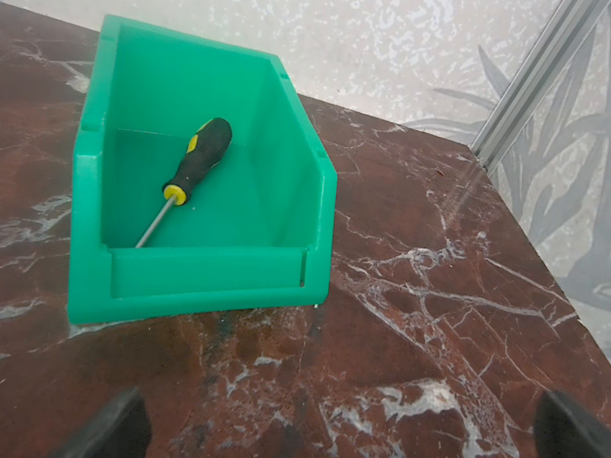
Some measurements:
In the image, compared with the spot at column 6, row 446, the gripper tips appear higher.
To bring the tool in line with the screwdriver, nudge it left.
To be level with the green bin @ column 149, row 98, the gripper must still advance 0.23 meters.
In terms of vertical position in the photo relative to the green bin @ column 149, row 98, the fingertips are further down.
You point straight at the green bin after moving 0.13 meters left and 0.01 meters up.
